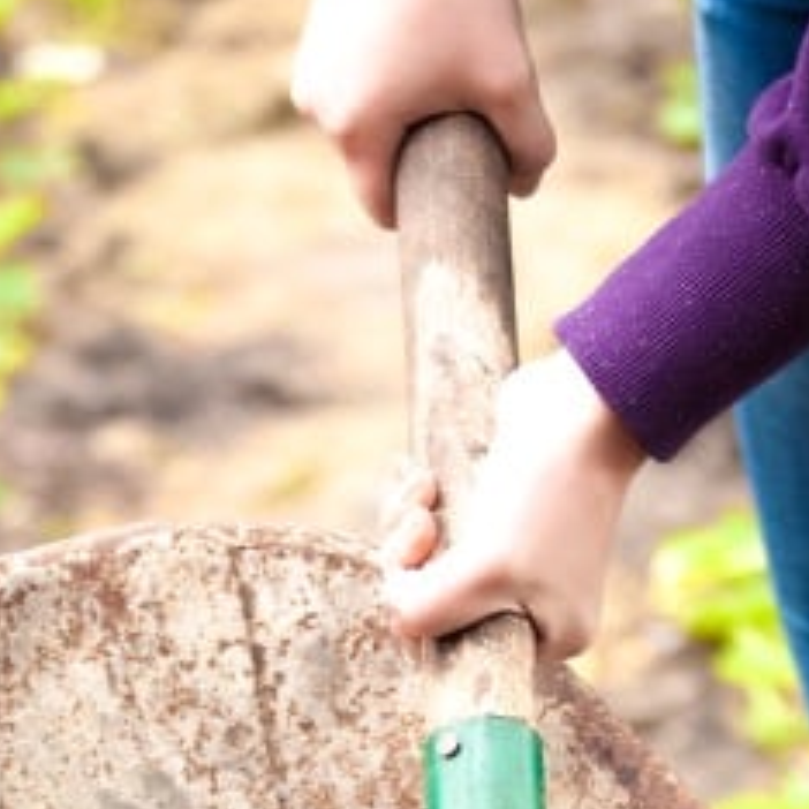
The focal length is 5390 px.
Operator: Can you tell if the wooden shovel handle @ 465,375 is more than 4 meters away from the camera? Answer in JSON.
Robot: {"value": false}
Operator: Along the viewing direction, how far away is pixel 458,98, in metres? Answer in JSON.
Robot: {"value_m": 1.95}
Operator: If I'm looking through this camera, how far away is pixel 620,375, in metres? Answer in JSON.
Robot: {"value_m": 1.77}
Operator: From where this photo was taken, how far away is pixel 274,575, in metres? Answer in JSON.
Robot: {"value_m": 2.12}
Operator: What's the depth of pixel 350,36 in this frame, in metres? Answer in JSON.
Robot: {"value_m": 1.94}
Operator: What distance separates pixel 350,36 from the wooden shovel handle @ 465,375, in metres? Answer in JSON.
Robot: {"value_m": 0.14}
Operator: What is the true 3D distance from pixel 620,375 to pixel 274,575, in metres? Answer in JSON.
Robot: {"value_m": 0.38}
